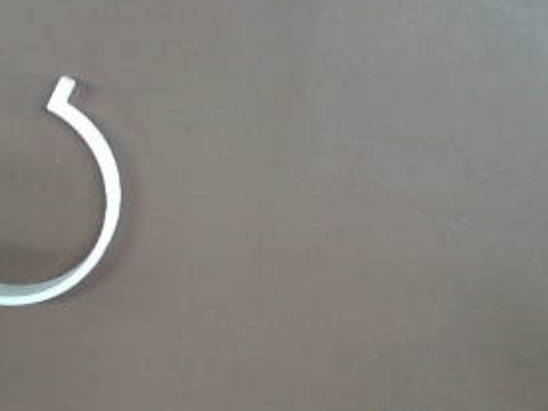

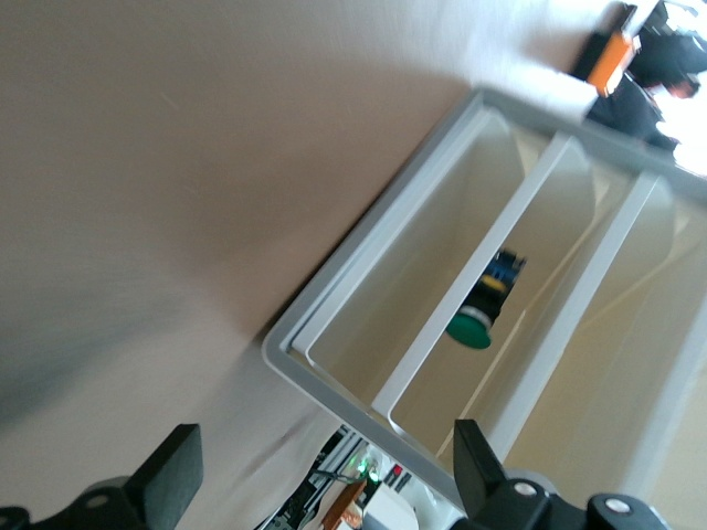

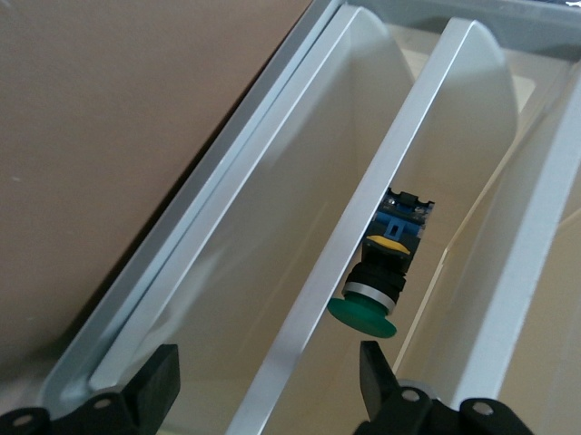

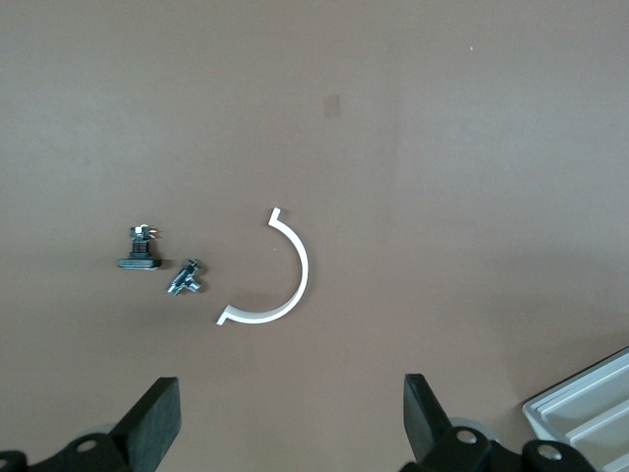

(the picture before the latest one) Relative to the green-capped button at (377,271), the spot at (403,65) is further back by 0.03 m.
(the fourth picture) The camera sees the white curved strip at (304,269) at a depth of 0.57 m.
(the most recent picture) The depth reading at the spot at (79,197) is 0.56 m.
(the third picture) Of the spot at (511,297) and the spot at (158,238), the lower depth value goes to the spot at (511,297).
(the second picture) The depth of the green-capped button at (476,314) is 0.32 m.
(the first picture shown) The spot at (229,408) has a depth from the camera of 0.61 m.
